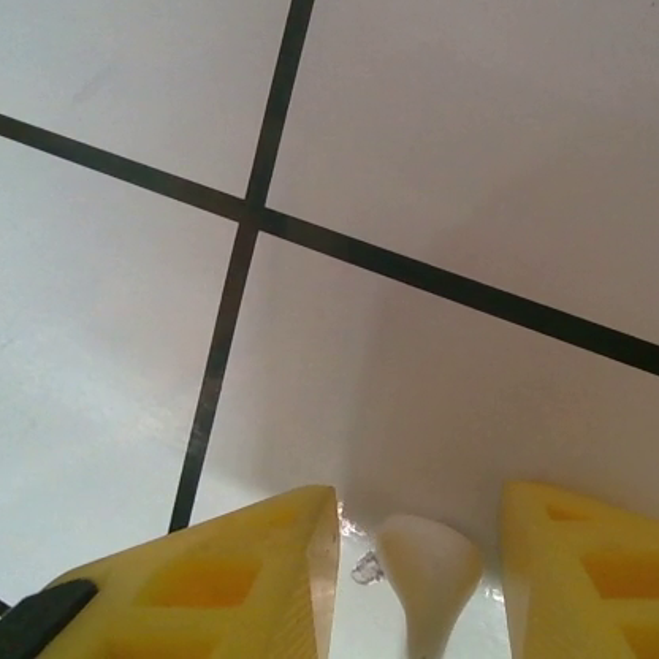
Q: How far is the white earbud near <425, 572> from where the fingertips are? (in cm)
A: 1.2
